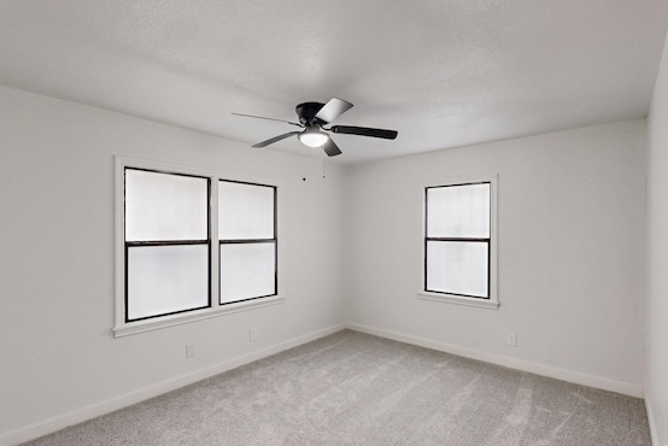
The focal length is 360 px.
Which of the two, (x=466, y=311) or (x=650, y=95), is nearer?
(x=650, y=95)

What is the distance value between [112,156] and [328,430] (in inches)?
114

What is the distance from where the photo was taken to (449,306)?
4.44 m

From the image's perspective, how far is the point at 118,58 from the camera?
2.16 metres

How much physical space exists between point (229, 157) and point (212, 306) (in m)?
1.65

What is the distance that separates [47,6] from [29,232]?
1733 mm

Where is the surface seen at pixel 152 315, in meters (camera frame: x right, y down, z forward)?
(-1.73, 0.88, 3.38)

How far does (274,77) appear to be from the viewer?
2408 millimetres

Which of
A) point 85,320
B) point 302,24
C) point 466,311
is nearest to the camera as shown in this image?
point 302,24

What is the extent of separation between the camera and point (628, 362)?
3.27m

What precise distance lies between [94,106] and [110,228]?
1.02 meters

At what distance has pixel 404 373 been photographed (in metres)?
3.79

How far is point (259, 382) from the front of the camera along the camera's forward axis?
3546mm

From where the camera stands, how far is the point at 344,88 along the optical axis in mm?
2597

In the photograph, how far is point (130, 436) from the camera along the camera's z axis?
8.57ft

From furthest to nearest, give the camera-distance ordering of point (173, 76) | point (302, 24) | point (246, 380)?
point (246, 380), point (173, 76), point (302, 24)

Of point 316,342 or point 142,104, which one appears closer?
point 142,104

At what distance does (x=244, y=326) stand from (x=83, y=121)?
2550 millimetres

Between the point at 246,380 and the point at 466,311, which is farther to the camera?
the point at 466,311

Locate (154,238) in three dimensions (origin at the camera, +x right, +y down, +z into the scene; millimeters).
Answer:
(-1719, 147, 3417)

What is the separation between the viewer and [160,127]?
135 inches

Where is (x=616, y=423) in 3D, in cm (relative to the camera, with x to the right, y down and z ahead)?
(220, 157, 276)

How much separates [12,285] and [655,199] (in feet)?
15.0
